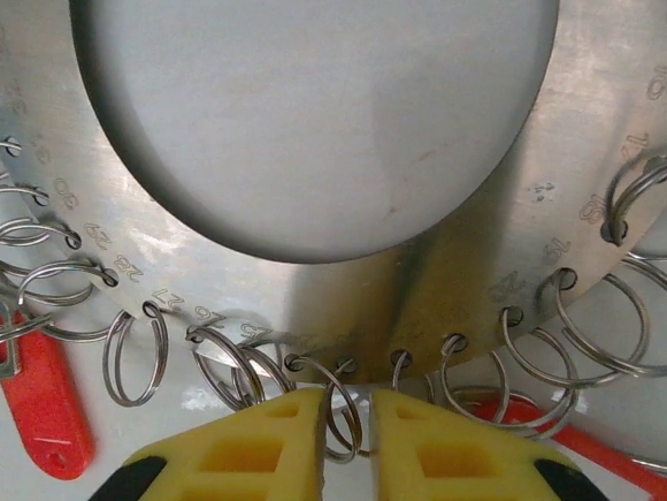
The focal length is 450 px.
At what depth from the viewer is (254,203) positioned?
3.72 inches

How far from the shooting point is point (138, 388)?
0.12 meters

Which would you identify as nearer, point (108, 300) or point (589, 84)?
point (589, 84)

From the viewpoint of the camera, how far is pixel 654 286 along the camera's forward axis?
0.08 meters

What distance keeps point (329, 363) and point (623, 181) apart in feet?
0.22

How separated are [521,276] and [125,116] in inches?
3.44

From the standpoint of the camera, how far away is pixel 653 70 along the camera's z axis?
0.07 m

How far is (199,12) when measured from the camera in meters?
0.09

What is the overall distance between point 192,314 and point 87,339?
30mm

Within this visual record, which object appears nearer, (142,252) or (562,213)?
(562,213)

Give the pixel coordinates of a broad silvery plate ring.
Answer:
(620, 121)

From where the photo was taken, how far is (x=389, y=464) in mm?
64

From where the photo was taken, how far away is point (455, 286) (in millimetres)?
90

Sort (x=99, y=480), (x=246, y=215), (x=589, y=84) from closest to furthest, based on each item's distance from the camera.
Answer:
1. (x=589, y=84)
2. (x=246, y=215)
3. (x=99, y=480)

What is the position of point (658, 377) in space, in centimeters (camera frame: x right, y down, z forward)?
(6.3, 2.5, 8.6)

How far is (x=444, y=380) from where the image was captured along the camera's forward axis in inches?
3.76

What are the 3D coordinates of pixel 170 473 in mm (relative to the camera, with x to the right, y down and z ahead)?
(-22, 30, 61)

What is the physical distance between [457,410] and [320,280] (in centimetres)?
4.0
